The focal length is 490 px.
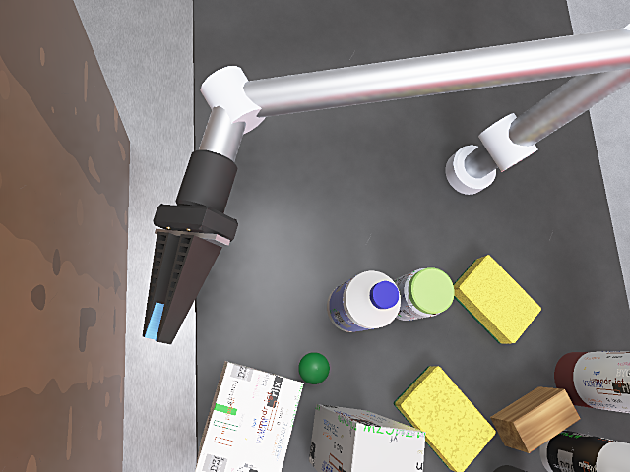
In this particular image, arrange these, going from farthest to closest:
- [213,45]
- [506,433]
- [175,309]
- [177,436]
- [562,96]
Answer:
[177,436] → [213,45] → [506,433] → [562,96] → [175,309]

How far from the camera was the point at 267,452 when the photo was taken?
451mm

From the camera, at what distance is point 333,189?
2.345 feet

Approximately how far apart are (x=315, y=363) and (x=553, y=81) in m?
0.626

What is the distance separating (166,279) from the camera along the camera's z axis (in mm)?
509

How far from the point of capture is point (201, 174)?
0.505 meters

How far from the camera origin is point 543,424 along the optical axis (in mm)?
632

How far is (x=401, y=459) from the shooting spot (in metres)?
0.455

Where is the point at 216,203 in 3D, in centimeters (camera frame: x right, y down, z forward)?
(-10.2, -3.4, 50.8)

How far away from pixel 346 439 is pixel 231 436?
4.38 inches

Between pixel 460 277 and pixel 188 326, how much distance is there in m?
0.860

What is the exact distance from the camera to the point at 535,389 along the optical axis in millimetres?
698

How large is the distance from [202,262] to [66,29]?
574 mm

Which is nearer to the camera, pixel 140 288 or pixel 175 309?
pixel 175 309

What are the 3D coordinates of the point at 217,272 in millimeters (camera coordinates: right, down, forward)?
(-130, 49, 655)

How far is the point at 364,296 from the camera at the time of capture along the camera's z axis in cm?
55.5

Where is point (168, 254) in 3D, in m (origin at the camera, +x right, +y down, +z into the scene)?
(-0.151, 0.019, 0.509)

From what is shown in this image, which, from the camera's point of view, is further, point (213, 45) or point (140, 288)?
point (140, 288)

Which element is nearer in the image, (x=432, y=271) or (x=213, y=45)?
(x=432, y=271)

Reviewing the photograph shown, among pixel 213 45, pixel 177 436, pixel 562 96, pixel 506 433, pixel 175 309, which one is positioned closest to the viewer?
pixel 175 309

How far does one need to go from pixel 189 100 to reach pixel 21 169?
94.2 cm

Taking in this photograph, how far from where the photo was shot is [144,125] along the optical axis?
1453 mm

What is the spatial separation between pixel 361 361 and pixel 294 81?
1.220ft
